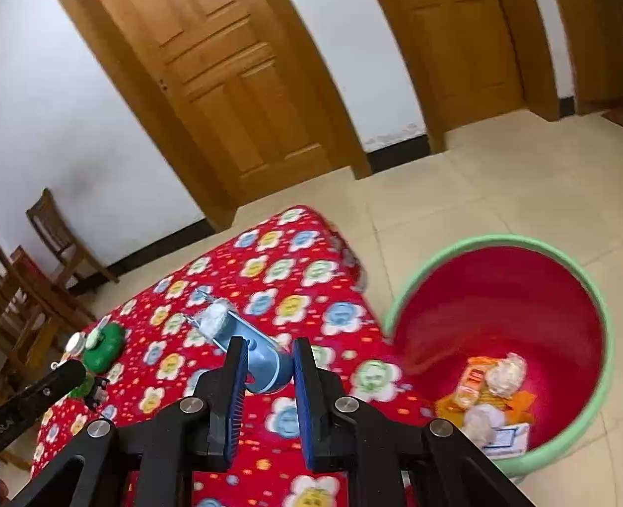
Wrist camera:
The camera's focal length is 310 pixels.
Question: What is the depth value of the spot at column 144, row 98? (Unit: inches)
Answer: 50.9 in.

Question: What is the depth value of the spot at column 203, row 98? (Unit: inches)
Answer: 58.3 in.

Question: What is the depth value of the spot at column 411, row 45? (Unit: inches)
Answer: 45.2 in.

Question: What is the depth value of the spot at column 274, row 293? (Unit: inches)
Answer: 13.4 in.

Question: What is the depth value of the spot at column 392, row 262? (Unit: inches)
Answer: 42.9 in.

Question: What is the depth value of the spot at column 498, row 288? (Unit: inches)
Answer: 12.7 in.

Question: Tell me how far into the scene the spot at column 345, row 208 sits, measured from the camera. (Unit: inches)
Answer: 57.5 in.

